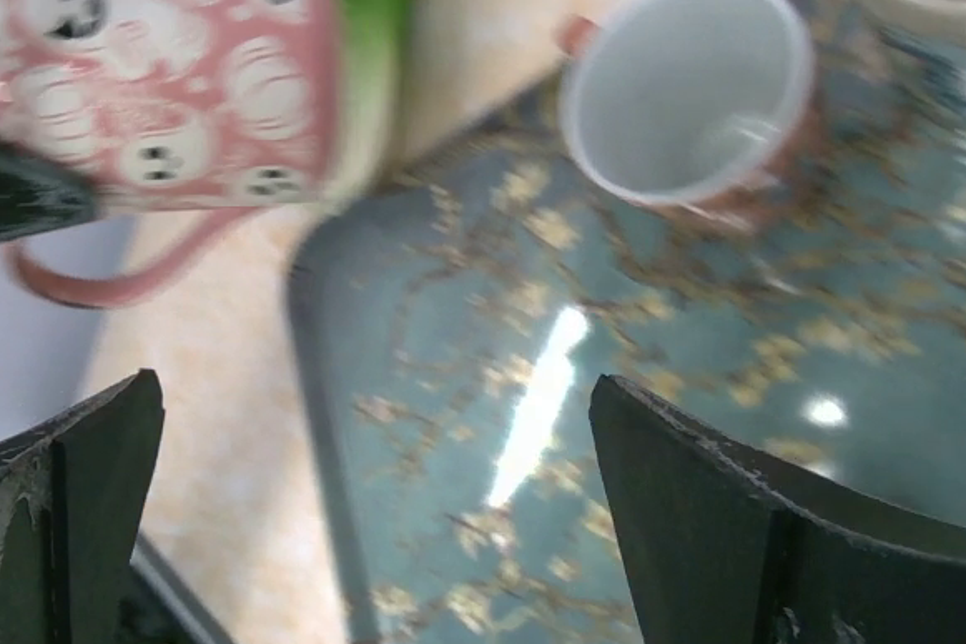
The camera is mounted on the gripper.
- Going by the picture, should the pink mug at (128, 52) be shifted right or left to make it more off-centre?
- left
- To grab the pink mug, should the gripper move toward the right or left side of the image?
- left
